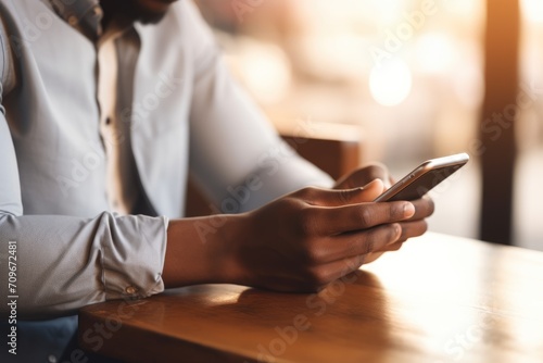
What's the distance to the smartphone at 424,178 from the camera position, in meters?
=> Around 0.849 m.
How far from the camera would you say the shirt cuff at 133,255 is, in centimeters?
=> 83.9 cm from the camera.
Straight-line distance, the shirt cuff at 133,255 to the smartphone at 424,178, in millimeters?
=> About 234 mm, straight-line.
